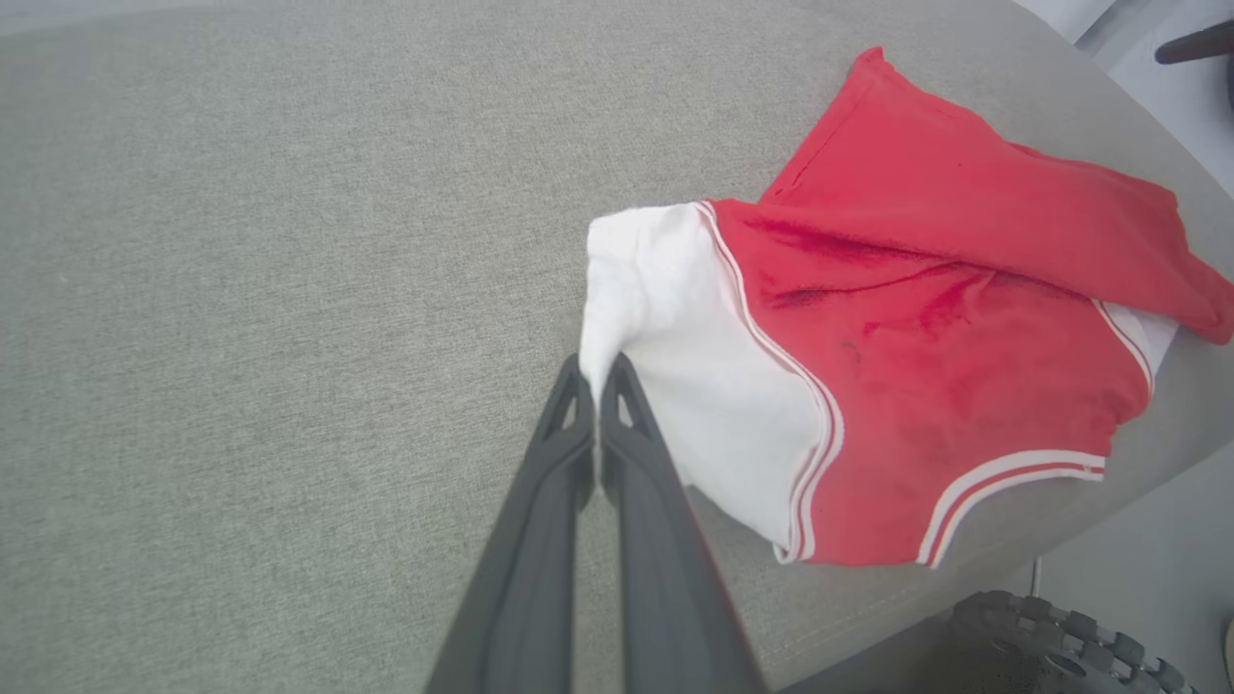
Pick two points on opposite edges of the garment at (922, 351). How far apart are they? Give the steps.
True size: about 21.8 cm
Edges: (798, 153), (1007, 487)
Size in pixels = sqrt((1007 - 798)^2 + (487 - 153)^2) = 394 px
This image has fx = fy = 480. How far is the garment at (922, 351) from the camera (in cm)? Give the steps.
Distance = focal length * true size / size in pixels = 480 * 21.8 / 394 = 26.6 cm
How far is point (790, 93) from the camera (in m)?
0.332
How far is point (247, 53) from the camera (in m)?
0.296
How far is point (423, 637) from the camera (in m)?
0.178
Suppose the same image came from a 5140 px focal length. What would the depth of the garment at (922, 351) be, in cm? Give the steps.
Distance = focal length * true size / size in pixels = 5140 * 21.8 / 394 = 284.4 cm
